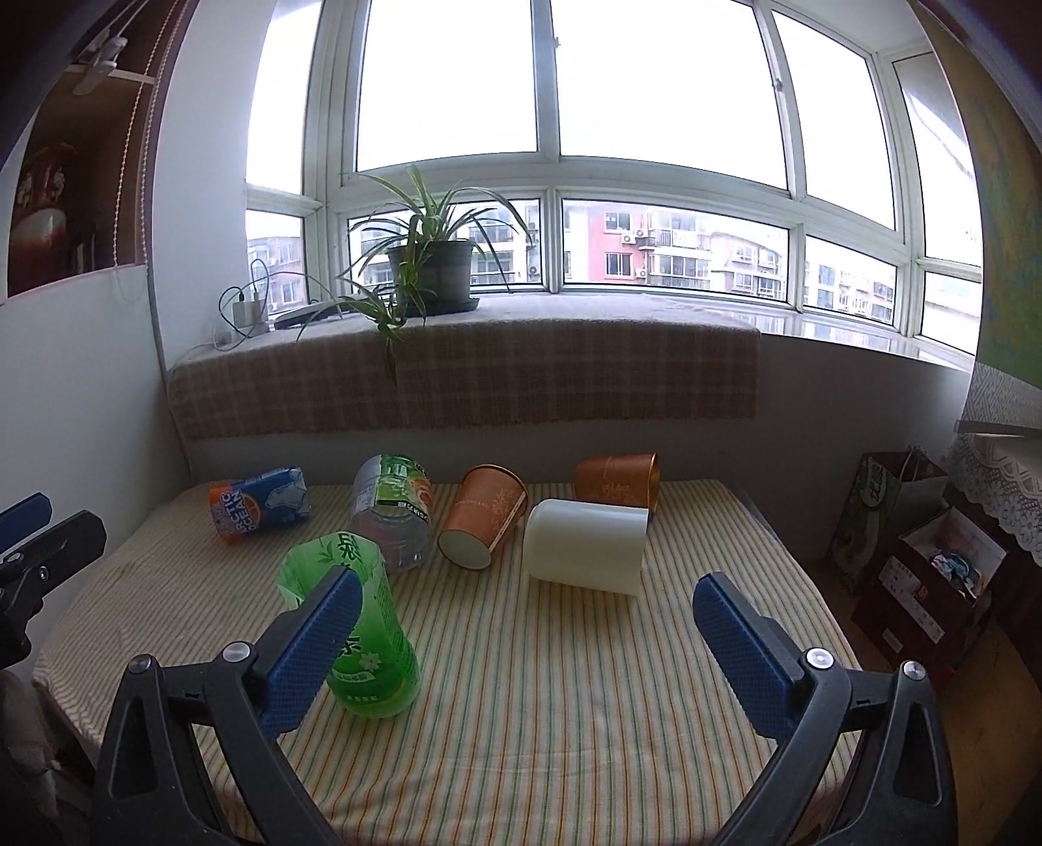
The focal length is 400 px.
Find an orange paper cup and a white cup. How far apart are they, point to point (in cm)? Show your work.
Orange paper cup: at (486, 509), depth ≈ 36.0 cm
White cup: at (584, 545), depth ≈ 30.6 cm
Difference in the image plane ≈ 8.4 cm
Depth difference = 36.0 - 30.6 = 5.4 cm
Straight-line distance = sqrt(difference in the image plane^2 + depth difference^2) = sqrt(8.4^2 + 5.4^2) = 10.0 cm
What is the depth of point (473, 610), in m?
0.315
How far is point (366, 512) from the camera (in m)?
0.322
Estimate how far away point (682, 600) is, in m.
0.313
